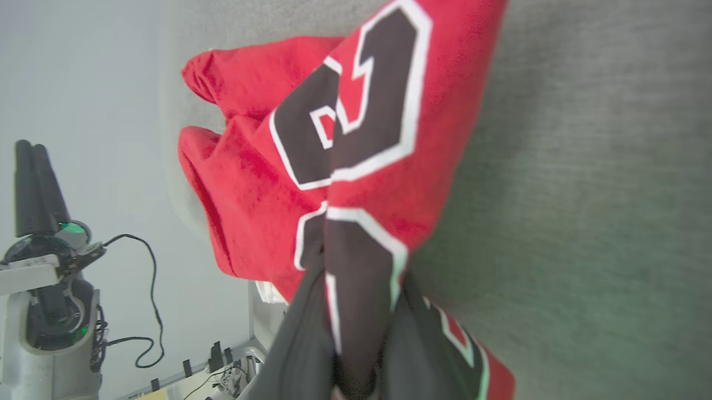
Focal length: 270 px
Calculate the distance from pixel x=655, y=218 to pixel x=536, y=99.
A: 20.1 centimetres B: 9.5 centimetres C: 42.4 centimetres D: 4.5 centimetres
D
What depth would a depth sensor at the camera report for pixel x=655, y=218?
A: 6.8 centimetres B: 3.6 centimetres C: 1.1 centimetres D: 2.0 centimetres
A
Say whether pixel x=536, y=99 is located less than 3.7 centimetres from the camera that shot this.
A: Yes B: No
B
